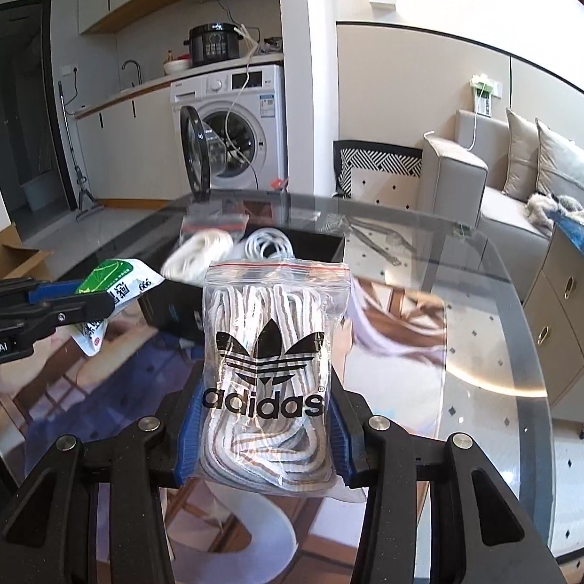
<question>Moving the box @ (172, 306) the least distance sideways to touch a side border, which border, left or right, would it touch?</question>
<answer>Left.</answer>
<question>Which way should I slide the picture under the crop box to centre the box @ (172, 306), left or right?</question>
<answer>Right.</answer>
